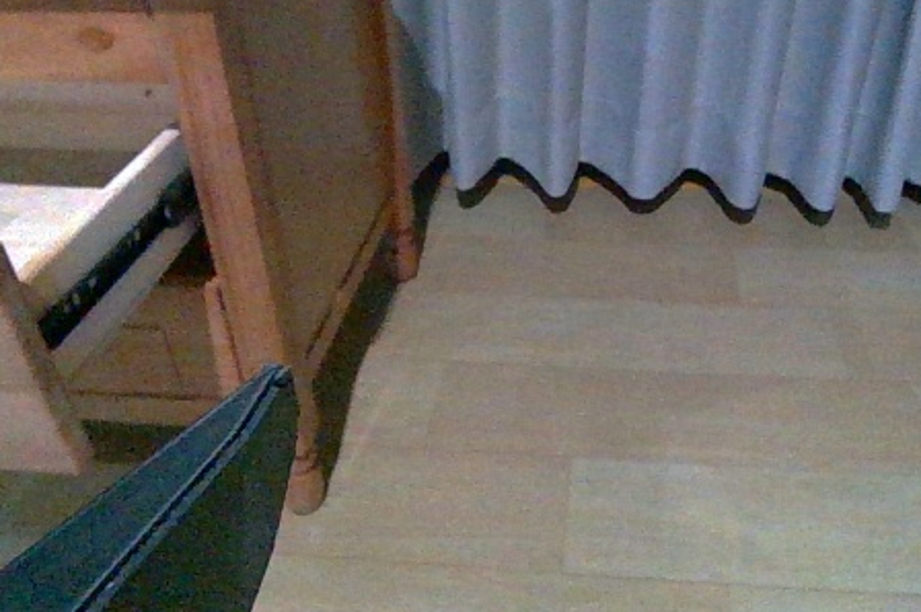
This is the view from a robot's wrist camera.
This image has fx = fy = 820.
the drawer at (11,304) side relative to gripper (left/right) = left
end effector to the drawer at (11,304) axial (cm) = 22.2
